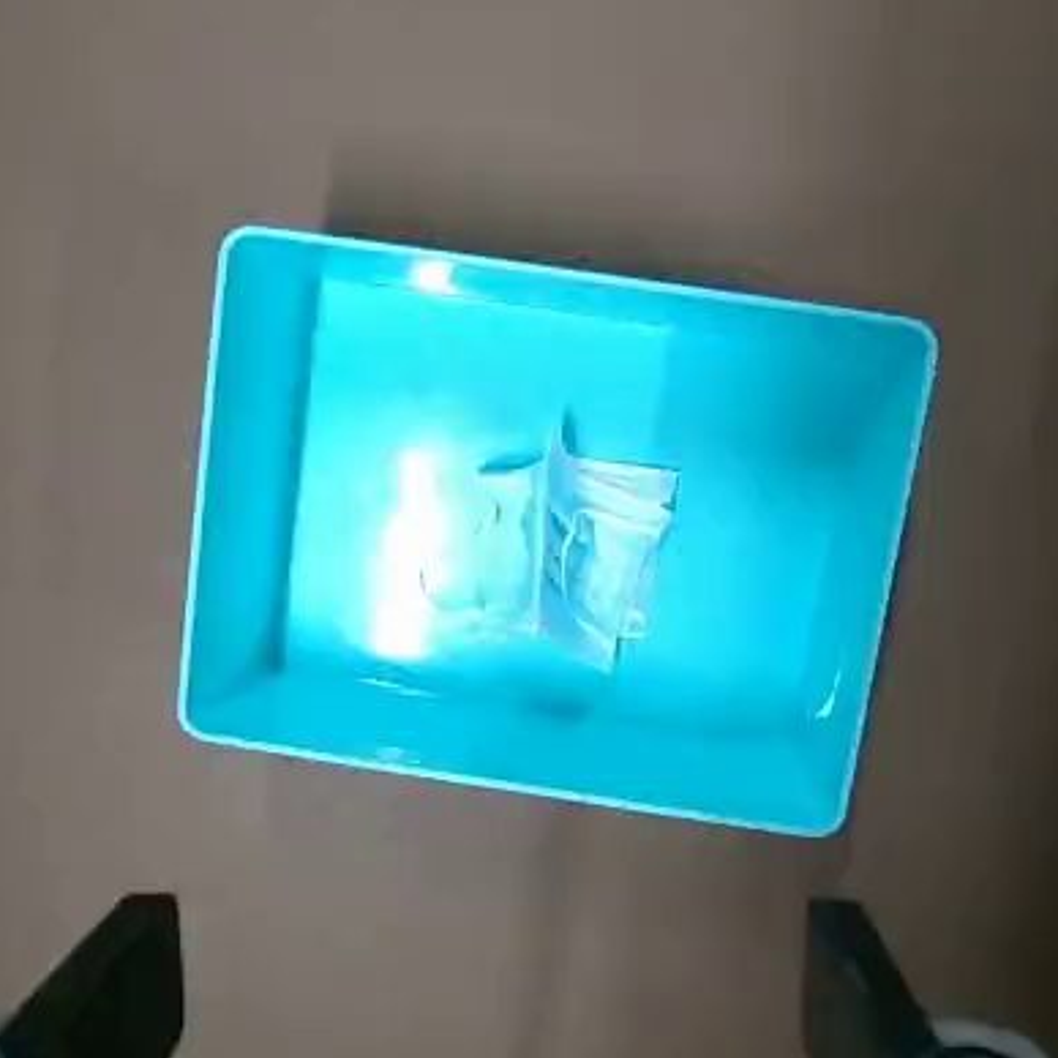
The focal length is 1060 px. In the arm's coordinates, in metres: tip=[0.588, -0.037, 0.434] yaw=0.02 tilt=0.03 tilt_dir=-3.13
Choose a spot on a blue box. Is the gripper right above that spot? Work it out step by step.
Blue box: pixel (527, 762)
Where the gripper would land: (581, 565)
Offset right in the picture ≈ -0.025 m
Offset up in the picture ≈ -0.091 m
Picture right, in the arm's axes = (cos(yaw), sin(yaw)) = (cos(0.02), sin(0.02)) = (1.000, 0.020)
Picture up, in the arm's axes = (-sin(yaw), cos(yaw)) = (-0.020, 1.000)
Move = offset right × picture right + offset up × picture up = -0.025 × (1.000, 0.020) + (-0.091) × (-0.020, 1.000) = (-0.023, -0.091) m
New position = tip + move = (0.588, -0.037) + (-0.023, -0.091) = (0.565, -0.128) m
Length of the move = √((-0.023)² + (-0.091)²) = 0.094 m
Lined up (within 0.02 m)? 0.094 ≥ 0.02, so no
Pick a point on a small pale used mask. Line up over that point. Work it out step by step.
Small pale used mask: pixel (563, 543)
Where the gripper would land: (581, 565)
Offset right in the picture ≈ -0.010 m
Offset up in the picture ≈ 0.012 m
Picture right, in the arm's axes = (cos(yaw), sin(yaw)) = (cos(0.02), sin(0.02)) = (1.000, 0.020)
Picture up, in the arm's axes = (-sin(yaw), cos(yaw)) = (-0.020, 1.000)
Move = offset right × picture right + offset up × picture up = -0.010 × (1.000, 0.020) + 0.012 × (-0.020, 1.000) = (-0.010, 0.012) m
New position = tip + move = (0.588, -0.037) + (-0.010, 0.012) = (0.578, -0.025) m
Length of the move = √((-0.010)² + 0.012²) = 0.016 m
Lined up before the move (within 0.02 m)? 0.016 < 0.02, so yes
